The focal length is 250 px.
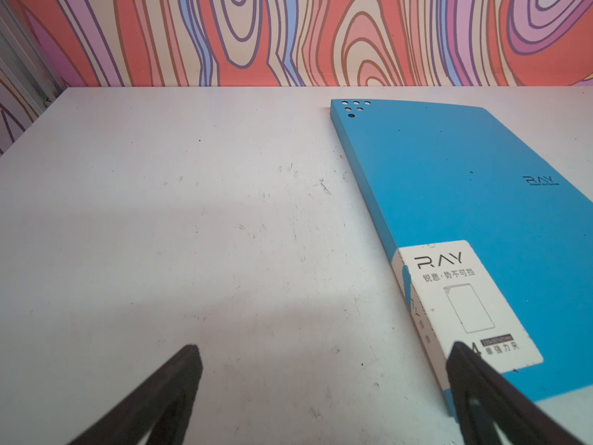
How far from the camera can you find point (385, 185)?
21.4cm

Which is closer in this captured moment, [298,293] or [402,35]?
[298,293]

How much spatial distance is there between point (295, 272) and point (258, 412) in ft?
0.265

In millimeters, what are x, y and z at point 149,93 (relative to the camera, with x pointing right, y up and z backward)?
(-195, 161, -350)

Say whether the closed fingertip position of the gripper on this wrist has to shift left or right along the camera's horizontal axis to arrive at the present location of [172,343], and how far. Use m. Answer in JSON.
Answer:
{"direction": "left", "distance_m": 0.082}

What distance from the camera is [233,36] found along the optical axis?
1.185 ft

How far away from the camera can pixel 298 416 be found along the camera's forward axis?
0.445ft

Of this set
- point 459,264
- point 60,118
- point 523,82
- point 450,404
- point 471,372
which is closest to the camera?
point 471,372

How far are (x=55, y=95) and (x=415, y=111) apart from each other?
49.1 centimetres

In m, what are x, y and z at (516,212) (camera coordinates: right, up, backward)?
(0.194, 0.008, -0.202)

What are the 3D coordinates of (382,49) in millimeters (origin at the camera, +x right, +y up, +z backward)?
(139, 258, -383)

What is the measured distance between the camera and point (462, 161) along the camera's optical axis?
24.4cm

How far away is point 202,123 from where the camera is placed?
1.013 ft

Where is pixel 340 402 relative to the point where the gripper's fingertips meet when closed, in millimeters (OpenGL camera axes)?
(17, -44, -44)

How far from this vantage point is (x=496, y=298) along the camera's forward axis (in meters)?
0.151

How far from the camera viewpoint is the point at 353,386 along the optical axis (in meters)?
0.143

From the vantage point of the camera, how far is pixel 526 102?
0.363 m

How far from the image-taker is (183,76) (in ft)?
1.289

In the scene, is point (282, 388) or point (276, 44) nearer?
point (282, 388)

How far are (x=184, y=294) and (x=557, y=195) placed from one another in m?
0.345

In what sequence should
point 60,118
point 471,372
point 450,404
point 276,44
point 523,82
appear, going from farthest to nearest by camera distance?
point 523,82 > point 276,44 > point 60,118 > point 450,404 > point 471,372

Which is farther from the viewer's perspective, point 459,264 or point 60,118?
point 60,118

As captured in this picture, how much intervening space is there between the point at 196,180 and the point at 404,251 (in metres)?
0.196

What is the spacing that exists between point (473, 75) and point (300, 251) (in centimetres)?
47.2

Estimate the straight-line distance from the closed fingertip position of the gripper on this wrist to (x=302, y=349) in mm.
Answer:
66

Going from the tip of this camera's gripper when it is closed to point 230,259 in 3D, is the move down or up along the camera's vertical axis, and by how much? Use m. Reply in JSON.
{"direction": "up", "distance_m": 0.023}

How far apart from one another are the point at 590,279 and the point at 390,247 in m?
0.148
